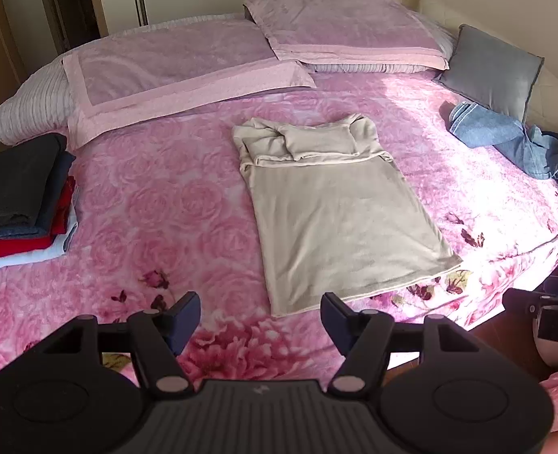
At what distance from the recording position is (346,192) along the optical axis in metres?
0.628

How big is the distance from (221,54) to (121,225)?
573 millimetres

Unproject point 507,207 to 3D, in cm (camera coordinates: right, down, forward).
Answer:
(61.0, -5.3, 63.6)

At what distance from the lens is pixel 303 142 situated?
0.694 meters

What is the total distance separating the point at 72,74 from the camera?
0.686m

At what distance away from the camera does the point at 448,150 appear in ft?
2.498

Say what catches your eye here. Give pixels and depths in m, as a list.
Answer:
- beige sweater (332,209): 0.598 m
- grey cushion (493,67): 0.858 m
- pink floral bed (170,193): 0.622 m

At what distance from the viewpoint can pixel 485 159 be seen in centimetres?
75.5

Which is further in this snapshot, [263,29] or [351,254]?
[263,29]

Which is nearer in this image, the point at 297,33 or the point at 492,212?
the point at 492,212

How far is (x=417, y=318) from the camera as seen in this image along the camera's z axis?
0.472 meters

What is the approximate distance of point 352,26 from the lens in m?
0.878

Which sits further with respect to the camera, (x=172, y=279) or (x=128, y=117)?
(x=128, y=117)

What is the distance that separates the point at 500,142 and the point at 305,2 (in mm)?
840

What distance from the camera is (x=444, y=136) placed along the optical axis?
2.655 feet

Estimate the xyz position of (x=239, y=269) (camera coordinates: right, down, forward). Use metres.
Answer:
(-0.067, 0.073, 0.514)

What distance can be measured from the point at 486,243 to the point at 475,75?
78.8 cm

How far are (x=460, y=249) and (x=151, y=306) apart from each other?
610mm
